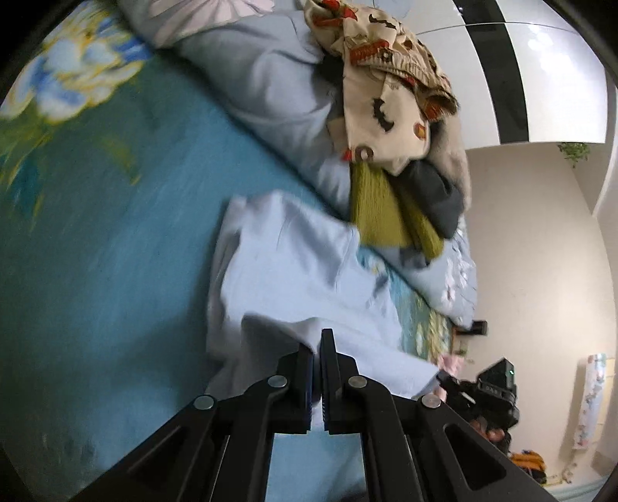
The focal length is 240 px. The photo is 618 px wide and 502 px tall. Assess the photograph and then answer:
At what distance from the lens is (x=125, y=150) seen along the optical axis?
5.23 inches

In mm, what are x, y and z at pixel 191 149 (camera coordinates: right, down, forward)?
(-111, -112, 181)

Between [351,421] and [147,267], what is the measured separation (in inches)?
6.99

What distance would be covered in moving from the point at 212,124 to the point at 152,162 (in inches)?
3.04

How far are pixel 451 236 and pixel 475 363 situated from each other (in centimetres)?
203.8

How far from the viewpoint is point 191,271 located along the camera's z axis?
18.7 cm

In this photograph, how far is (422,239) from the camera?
15.11 inches

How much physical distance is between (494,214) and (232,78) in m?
2.130

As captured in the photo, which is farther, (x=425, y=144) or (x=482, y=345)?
(x=482, y=345)

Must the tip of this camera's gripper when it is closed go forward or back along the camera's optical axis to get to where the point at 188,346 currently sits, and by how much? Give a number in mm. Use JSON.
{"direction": "forward", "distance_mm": 50}

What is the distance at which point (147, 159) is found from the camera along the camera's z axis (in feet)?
0.493

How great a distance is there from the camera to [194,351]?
7.25 inches

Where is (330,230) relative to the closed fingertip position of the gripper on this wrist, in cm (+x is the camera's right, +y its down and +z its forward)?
(2.3, -8.0, 14.6)

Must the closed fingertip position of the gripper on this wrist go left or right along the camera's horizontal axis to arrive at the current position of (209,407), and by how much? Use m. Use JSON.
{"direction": "left", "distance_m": 0.033}

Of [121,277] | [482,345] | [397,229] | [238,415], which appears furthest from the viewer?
[482,345]

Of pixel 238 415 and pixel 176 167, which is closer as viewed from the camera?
pixel 238 415

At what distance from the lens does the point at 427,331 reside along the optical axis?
718 mm

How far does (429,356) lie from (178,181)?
0.863 meters

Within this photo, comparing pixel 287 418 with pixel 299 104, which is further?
pixel 299 104

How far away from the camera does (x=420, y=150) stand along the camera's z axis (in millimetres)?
263

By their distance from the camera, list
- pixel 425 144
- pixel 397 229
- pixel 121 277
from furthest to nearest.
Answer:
pixel 397 229 → pixel 425 144 → pixel 121 277

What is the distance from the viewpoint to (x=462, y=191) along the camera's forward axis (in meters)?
0.350

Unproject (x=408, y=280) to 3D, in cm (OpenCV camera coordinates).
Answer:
(24.2, 3.0, 55.4)

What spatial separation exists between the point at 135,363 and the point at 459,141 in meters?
0.505

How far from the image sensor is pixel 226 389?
0.174m

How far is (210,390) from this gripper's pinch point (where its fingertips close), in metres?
0.118

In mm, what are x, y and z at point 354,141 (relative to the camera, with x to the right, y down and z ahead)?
(50, -144, 237)
